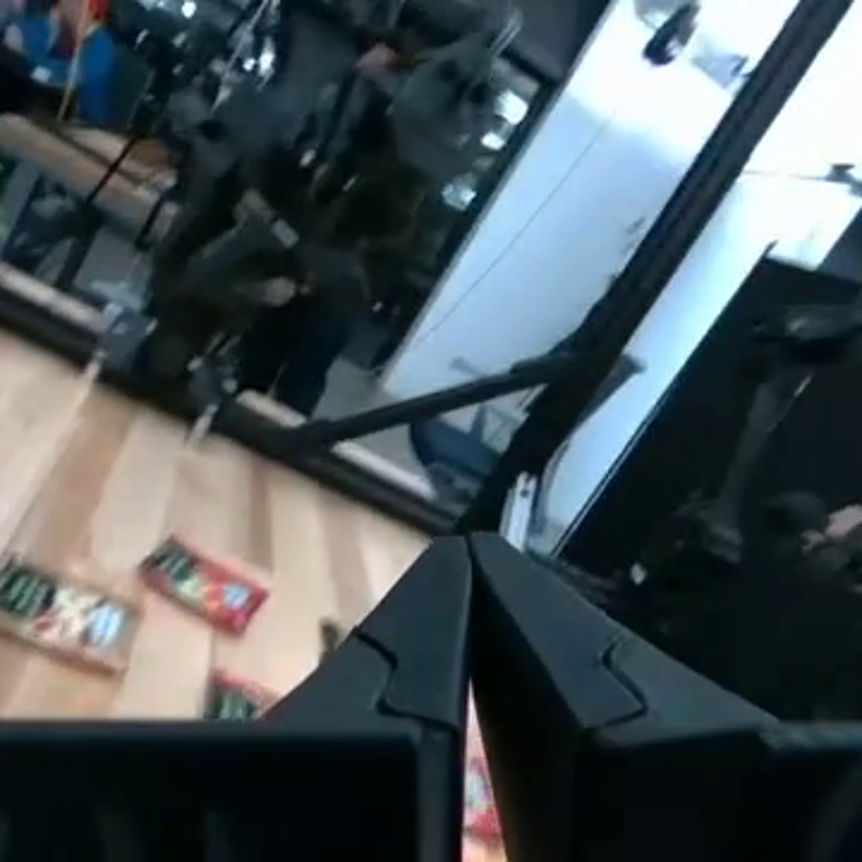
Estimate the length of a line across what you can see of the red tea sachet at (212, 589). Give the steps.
Physical size: about 7.5 cm
Edges: (152, 553), (253, 614)
Size in pixels = sqrt((253 - 152)^2 + (614 - 553)^2) = 118 px
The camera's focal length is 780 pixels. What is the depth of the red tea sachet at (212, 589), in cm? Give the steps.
Distance from the camera = focal length * physical size / size in pixels = 780 * 7.5 / 118 = 49.6 cm
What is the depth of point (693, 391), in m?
2.154
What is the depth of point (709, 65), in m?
3.499
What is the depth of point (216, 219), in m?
0.530
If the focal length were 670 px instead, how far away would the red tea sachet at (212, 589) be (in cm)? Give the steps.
Distance from the camera = focal length * physical size / size in pixels = 670 * 7.5 / 118 = 42.6 cm
